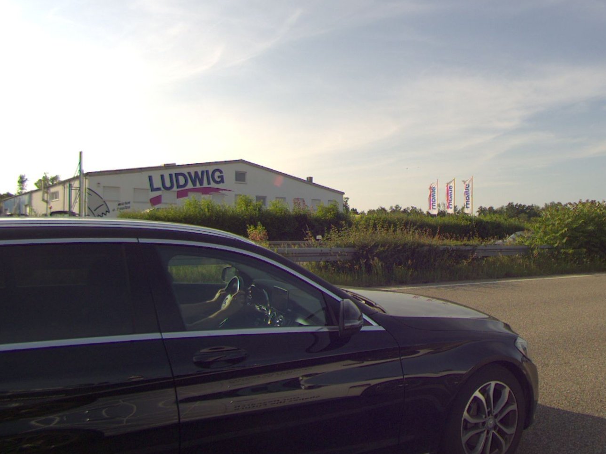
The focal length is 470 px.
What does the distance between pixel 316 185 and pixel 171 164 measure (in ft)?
60.0

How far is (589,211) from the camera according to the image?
14773 mm

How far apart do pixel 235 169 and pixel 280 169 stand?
5.22 metres

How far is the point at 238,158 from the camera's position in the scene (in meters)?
51.9

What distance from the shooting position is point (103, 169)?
144 ft

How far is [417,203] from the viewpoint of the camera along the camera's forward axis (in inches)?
1375

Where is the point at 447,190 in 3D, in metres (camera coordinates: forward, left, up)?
(52.00, -16.53, 4.06)

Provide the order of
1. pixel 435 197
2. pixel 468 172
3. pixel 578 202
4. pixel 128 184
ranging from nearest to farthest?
pixel 578 202 → pixel 128 184 → pixel 468 172 → pixel 435 197

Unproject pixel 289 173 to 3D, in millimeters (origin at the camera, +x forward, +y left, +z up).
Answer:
(56016, 1570, 6217)

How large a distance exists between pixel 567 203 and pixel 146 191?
39.5 metres

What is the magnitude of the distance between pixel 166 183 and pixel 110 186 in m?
5.11

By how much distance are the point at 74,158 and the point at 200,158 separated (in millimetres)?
30815

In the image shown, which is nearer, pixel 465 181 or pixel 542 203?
pixel 542 203

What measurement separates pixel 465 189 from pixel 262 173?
23.0 meters

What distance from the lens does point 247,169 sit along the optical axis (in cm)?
5270

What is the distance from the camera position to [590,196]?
640 inches

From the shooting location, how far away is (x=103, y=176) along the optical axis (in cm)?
4396

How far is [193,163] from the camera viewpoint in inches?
1928

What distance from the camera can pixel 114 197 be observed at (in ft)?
146

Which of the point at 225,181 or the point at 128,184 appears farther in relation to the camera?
the point at 225,181

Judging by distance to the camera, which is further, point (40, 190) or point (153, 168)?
point (40, 190)

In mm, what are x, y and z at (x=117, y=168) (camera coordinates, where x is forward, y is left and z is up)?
(44687, 16903, 5189)

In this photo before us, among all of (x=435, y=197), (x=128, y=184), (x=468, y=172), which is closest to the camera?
(x=128, y=184)
